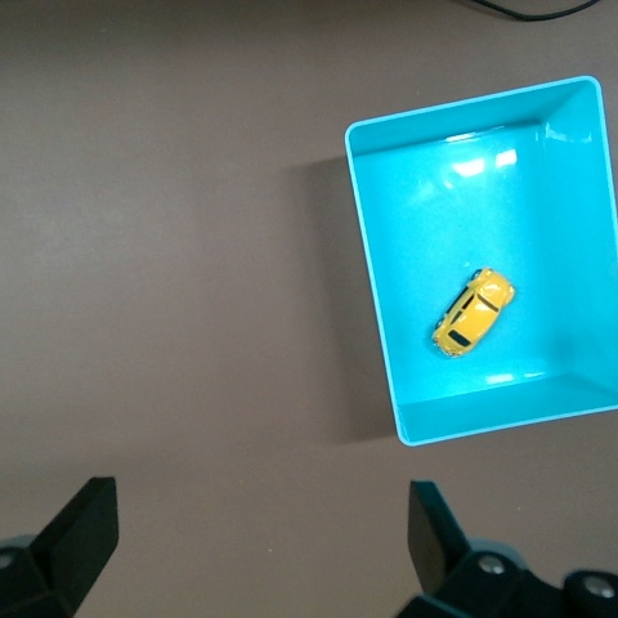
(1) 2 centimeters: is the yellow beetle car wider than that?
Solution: Yes.
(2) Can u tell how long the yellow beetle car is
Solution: 10.5 centimeters.
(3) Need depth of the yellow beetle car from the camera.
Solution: 55.1 centimeters.
